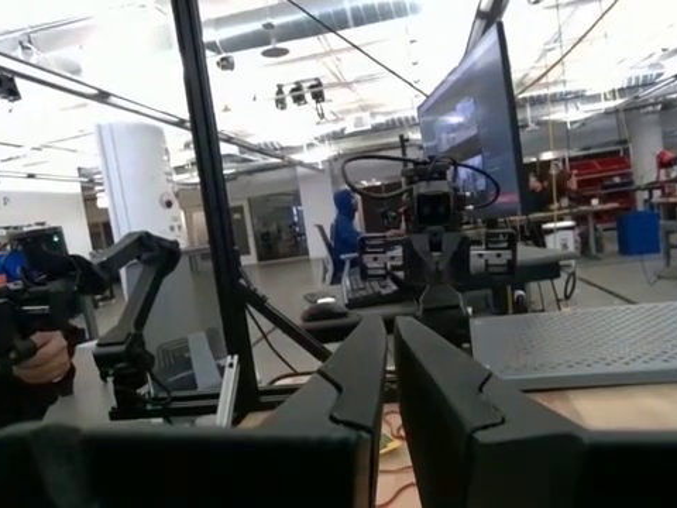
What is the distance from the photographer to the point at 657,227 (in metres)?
5.177

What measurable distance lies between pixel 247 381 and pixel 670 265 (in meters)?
5.619

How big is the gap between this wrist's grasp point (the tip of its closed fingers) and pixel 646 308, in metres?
0.608

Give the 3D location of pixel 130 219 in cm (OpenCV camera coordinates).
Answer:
(-183.2, -30.4, 405.6)

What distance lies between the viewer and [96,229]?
492.0 cm

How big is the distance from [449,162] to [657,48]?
214.36 inches

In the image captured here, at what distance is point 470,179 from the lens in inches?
48.51

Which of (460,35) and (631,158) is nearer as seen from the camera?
(460,35)

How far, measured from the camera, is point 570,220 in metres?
5.078

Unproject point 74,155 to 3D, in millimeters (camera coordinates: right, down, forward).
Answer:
(-2638, -978, 4593)

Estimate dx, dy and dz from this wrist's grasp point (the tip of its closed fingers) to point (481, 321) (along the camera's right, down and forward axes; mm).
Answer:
(185, 73, 518)

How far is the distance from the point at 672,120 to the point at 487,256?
5.733 m

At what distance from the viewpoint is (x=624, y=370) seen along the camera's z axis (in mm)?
402

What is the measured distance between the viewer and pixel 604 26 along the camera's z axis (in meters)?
4.293

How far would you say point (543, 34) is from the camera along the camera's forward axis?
167.93 inches

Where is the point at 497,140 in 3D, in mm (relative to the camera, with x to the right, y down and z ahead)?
(371, -265, 1064)

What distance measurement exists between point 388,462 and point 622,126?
562.4 cm

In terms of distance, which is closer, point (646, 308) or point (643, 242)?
point (646, 308)

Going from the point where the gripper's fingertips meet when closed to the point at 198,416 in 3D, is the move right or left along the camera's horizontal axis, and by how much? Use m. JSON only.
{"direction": "left", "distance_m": 0.273}

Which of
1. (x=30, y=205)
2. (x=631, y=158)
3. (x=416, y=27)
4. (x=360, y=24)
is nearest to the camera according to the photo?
(x=360, y=24)

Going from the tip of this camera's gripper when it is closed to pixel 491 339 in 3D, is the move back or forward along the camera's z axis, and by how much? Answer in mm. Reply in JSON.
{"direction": "forward", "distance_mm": 438}

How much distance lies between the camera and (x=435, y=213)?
0.548 meters

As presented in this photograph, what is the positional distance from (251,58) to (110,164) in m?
1.586

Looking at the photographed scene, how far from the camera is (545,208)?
5.286 m

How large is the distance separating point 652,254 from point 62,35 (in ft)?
20.290

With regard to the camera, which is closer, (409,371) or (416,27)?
(409,371)

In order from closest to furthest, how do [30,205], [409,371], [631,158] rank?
[409,371]
[30,205]
[631,158]
